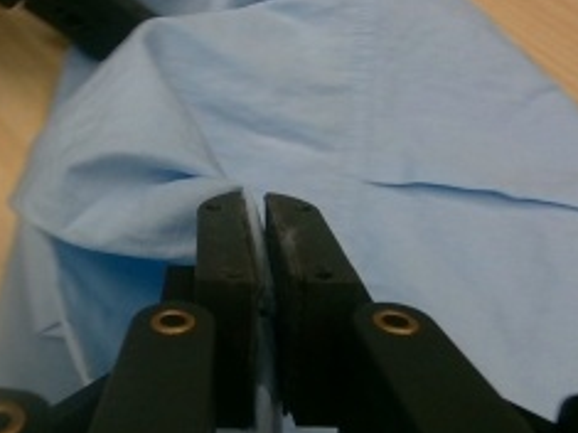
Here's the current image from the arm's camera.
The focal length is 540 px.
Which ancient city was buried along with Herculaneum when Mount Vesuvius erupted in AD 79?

Pompeii was buried along with Herculaneum in that eruption.

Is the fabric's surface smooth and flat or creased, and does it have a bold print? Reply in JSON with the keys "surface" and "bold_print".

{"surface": "creased", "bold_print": false}

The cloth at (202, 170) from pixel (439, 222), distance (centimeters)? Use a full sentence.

The segment joining the cloth at (202, 170) and pixel (439, 222) has a length of 8.6 centimeters.

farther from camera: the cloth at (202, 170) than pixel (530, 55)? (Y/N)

N

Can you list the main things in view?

A light blue piece of fabric, a pale wooden surface, and the black jaws of a gripper are in view.

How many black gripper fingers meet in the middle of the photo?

Two black gripper fingers meet in the middle.

